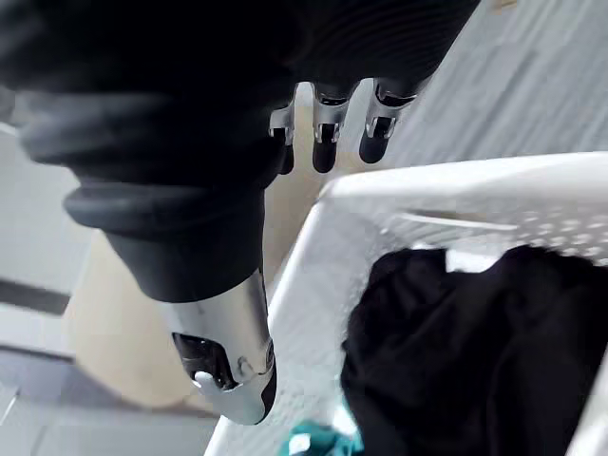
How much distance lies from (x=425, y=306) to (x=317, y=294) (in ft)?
0.349

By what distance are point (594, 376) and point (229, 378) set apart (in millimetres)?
208

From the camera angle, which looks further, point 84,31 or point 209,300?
point 209,300

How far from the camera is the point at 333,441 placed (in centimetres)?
30.5

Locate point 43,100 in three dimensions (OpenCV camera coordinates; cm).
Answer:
(-4.0, -2.2, 4.4)

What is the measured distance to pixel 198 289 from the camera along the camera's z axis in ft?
0.207

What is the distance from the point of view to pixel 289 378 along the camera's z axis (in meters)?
0.319

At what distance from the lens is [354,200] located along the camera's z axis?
0.279 m

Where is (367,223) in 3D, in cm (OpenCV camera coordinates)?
(7.6, -1.6, 30.7)

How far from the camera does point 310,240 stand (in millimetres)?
292

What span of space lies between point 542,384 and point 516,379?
0.046ft

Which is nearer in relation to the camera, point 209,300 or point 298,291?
point 209,300

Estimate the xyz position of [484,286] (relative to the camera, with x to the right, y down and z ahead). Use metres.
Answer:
(0.148, 0.037, 0.225)

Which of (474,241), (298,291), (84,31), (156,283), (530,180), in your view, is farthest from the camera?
(298,291)

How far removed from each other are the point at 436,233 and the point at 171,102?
0.858ft

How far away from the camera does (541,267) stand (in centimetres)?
20.5

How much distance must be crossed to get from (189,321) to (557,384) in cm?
21.9

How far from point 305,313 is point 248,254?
0.256 metres

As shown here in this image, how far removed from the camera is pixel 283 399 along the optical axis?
320 mm

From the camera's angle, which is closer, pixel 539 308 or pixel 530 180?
pixel 530 180

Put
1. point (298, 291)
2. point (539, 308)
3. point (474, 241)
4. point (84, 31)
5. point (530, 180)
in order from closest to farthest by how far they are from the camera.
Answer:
point (84, 31)
point (530, 180)
point (539, 308)
point (474, 241)
point (298, 291)

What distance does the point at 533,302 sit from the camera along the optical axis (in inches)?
7.86

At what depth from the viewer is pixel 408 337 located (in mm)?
251
